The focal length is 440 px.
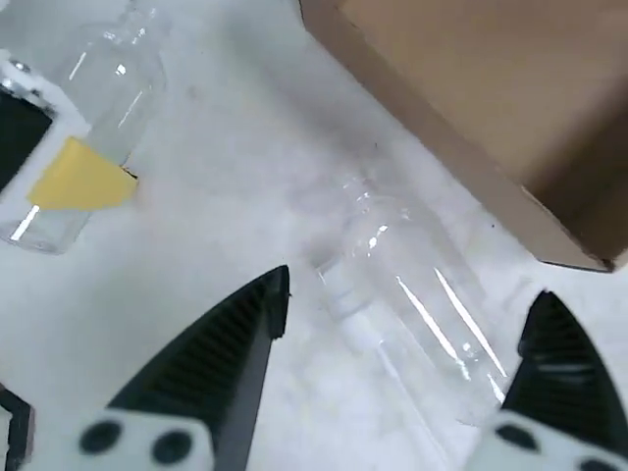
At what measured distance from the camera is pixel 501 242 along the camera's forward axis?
0.669ft

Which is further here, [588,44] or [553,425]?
[588,44]

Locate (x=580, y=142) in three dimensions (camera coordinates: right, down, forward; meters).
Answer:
(0.116, -0.042, 0.201)

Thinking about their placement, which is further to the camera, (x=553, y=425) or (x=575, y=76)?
(x=575, y=76)

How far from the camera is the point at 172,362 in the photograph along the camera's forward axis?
9.3 centimetres

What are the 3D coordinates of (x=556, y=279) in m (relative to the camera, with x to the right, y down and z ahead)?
(0.107, 0.020, 0.204)

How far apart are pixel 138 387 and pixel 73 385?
0.15 metres

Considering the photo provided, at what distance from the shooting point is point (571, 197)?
201mm

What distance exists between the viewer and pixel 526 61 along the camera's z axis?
201 millimetres

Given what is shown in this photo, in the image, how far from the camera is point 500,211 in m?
0.19

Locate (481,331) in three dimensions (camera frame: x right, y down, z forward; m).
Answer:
(0.073, 0.044, 0.204)

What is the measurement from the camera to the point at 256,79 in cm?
20.6

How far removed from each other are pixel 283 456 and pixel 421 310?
9.4 cm

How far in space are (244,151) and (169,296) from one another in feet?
0.25

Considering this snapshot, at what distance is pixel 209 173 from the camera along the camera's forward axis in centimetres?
20.7

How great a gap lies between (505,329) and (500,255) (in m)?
0.03

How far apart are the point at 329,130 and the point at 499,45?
86 millimetres

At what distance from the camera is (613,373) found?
0.665ft

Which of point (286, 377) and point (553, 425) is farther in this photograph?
point (286, 377)

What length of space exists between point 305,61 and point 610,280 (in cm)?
17.2

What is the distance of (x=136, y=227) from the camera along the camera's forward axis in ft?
0.68
